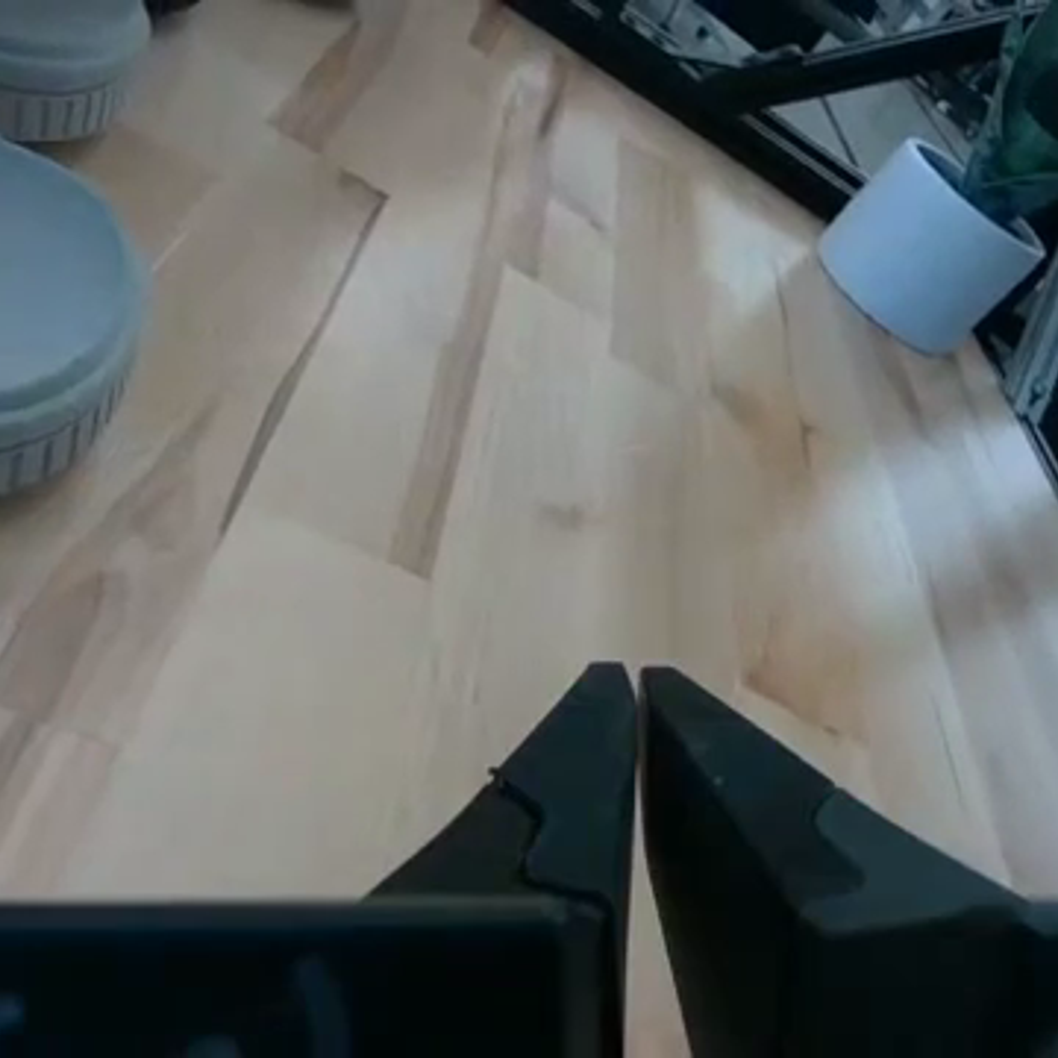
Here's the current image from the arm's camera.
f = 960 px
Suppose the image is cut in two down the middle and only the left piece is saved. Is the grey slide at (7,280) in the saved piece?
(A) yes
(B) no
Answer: (A)
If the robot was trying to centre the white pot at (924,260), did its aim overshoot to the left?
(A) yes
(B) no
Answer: (A)
